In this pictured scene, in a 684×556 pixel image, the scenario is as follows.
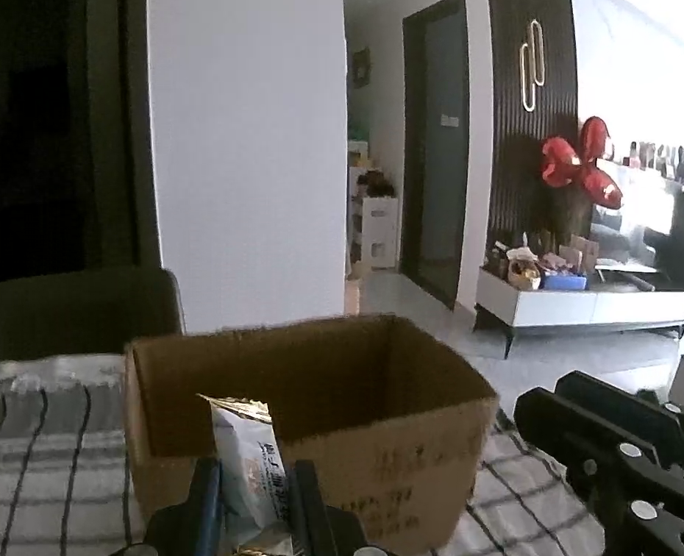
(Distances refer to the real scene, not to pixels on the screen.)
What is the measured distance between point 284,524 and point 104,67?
1.547 m

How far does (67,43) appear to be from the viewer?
119.9 cm

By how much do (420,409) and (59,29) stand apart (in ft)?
5.314

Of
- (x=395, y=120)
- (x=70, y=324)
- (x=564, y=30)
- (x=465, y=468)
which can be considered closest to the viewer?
(x=465, y=468)

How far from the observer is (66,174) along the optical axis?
1324mm

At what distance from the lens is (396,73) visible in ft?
11.469

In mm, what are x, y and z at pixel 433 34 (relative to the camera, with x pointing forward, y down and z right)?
(2981, -1818, 746)

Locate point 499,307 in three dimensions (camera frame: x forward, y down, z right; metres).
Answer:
(2.379, 0.130, 0.868)

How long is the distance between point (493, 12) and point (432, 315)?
1.918m

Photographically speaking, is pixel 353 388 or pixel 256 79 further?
pixel 256 79

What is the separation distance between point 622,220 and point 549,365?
1313 mm

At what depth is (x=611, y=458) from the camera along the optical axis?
3.96 inches

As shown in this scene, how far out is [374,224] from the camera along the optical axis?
12.013ft

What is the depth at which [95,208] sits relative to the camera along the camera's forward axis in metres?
1.391

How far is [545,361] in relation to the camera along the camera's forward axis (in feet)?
7.671

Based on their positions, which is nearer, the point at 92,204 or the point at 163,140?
the point at 163,140

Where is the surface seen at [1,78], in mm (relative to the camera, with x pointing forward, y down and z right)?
(1121, -761, -1093)

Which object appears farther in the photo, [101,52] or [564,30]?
[564,30]

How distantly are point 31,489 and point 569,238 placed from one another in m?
2.827

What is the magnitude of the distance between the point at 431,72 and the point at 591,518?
131.11 inches

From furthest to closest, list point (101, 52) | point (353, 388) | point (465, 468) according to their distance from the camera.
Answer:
point (101, 52) > point (353, 388) > point (465, 468)

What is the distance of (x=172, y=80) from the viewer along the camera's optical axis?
1.190m

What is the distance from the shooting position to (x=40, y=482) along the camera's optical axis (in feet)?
1.105
